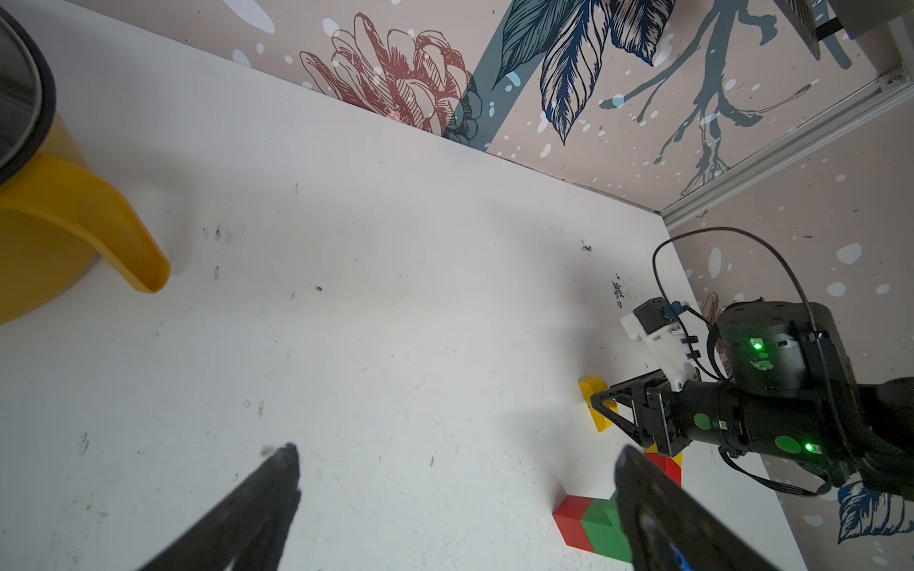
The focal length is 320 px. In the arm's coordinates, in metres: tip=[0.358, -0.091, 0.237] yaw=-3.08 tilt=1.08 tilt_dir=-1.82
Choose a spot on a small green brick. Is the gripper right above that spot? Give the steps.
Small green brick: pixel (601, 524)
Where the gripper would land: (322, 472)
Error right in the picture ≈ 0.243 m
Error up in the picture ≈ -0.041 m
Picture right, in the arm's axes = (cos(yaw), sin(yaw)) = (cos(-3.08), sin(-3.08)) = (-0.998, -0.062)
Picture up, in the arm's axes = (-sin(yaw), cos(yaw)) = (0.062, -0.998)
Move = error right × picture right + error up × picture up = 0.243 × (-0.998, -0.062) + (-0.041) × (0.062, -0.998) = (-0.245, 0.026) m
Goal = tip + move = (0.358, -0.091) + (-0.245, 0.026) = (0.113, -0.065) m
Distance to move = √((-0.245)² + 0.026²) = 0.246 m
Lined up (within 0.02 m)? 0.246 ≥ 0.02, so no
